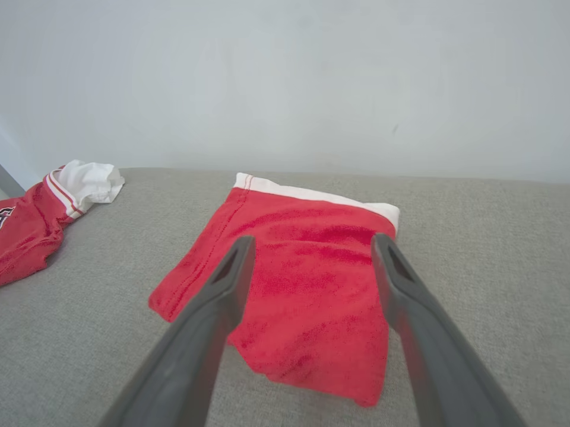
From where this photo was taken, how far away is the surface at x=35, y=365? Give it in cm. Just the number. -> 25.0
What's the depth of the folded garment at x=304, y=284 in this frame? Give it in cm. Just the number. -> 19.1
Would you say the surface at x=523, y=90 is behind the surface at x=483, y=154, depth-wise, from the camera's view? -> No.
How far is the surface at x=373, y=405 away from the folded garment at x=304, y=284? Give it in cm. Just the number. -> 8.2
